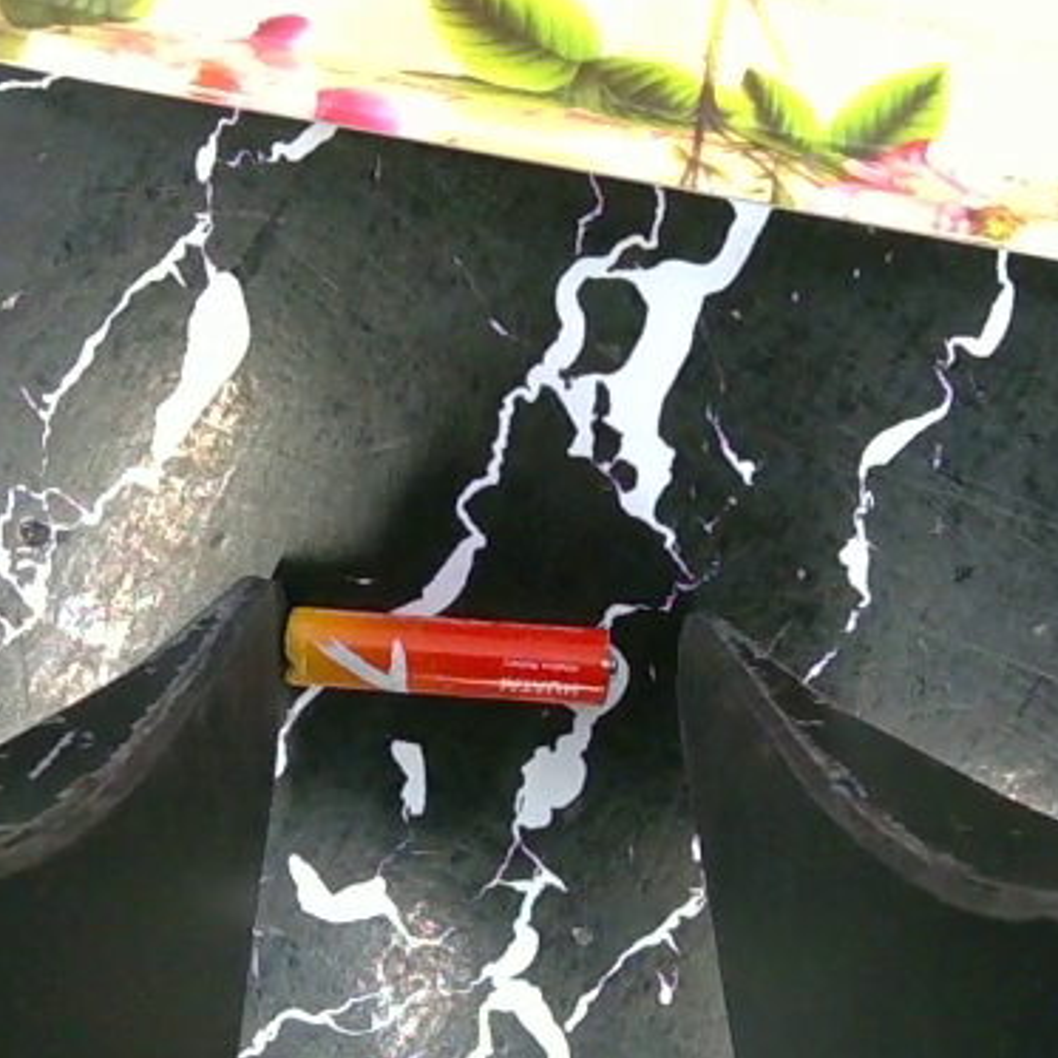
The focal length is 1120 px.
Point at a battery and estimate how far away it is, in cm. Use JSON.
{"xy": [367, 650], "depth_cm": 14.6}
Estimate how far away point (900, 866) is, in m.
0.07
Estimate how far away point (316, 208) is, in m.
0.15
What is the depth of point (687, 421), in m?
0.15
